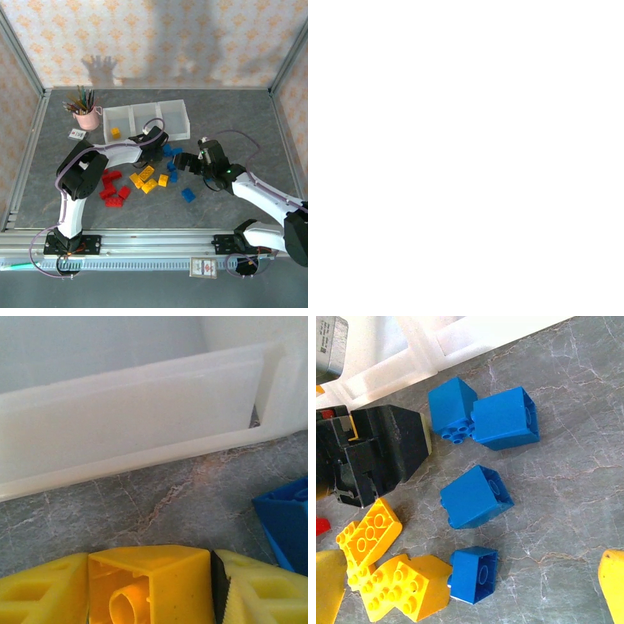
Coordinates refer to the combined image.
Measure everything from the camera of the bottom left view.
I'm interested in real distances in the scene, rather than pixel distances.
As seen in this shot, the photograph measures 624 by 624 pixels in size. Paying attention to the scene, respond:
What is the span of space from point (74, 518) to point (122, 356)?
0.065 metres

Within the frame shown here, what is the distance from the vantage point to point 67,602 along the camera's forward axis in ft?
0.219

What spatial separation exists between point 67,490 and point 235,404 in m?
0.068

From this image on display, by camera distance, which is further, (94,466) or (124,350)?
(124,350)

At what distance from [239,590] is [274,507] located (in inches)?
1.33

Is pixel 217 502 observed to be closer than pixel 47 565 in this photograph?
No

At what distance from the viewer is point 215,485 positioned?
0.330 feet

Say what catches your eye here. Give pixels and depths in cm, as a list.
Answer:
- yellow lego (150, 582): 6.8 cm

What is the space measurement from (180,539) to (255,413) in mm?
55

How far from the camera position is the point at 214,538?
3.90 inches

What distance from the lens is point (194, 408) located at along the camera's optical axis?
61 millimetres

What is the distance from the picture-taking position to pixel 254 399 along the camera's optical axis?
0.062 meters

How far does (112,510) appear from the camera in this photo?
0.097 metres

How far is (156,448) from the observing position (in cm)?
6.6

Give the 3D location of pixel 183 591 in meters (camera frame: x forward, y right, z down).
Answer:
(0.075, 0.009, 0.036)

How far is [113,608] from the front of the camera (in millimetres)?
76

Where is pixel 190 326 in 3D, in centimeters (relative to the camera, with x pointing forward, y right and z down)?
(10.1, 1.5, -5.7)

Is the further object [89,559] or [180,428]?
[89,559]
